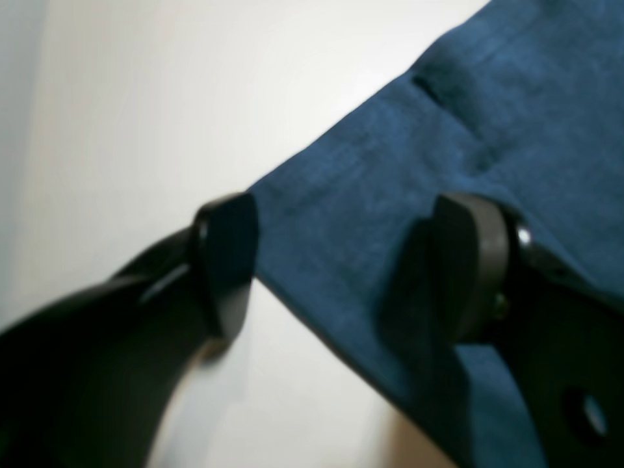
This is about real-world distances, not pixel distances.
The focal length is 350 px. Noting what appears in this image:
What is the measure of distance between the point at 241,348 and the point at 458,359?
0.227ft

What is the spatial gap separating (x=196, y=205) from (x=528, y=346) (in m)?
0.10

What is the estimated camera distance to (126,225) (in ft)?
0.40

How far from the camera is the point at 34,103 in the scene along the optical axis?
0.13 metres

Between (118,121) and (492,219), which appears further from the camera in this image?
(118,121)

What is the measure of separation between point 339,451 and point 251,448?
0.03 metres

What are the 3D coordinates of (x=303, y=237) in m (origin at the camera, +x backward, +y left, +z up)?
(-0.121, 0.002, -0.001)

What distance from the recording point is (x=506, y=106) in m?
0.12

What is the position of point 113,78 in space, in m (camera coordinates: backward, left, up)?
(-0.134, 0.070, 0.055)

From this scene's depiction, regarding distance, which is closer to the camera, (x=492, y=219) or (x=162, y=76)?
(x=492, y=219)

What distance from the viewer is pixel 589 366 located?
0.06 metres

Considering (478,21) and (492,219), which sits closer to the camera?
(492,219)

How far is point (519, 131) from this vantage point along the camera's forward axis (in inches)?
4.88

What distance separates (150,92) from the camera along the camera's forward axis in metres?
0.13

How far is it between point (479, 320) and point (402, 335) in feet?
0.12

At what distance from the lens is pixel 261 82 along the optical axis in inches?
5.15

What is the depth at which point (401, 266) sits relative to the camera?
0.382ft

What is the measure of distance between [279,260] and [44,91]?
0.10 m

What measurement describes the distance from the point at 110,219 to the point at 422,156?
109 millimetres

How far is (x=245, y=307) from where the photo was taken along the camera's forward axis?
0.11m

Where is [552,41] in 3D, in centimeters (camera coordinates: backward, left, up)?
(-13.1, -9.6, 7.7)
